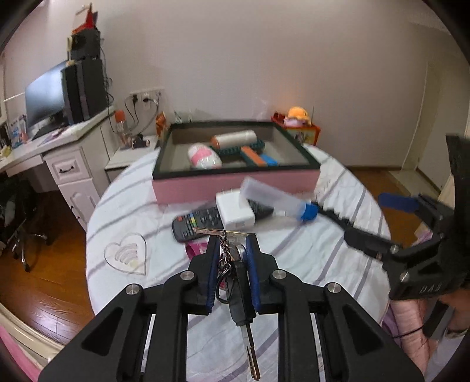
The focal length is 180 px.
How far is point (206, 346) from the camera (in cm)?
12.4
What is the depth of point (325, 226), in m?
0.25
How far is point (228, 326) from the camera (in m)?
0.14
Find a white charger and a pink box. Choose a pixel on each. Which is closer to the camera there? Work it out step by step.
White charger: pixel (237, 215), depth ≈ 22.1 cm
Pink box: pixel (176, 183), depth ≈ 25.7 cm
Comparison: 22.1 < 25.7
Closer: white charger
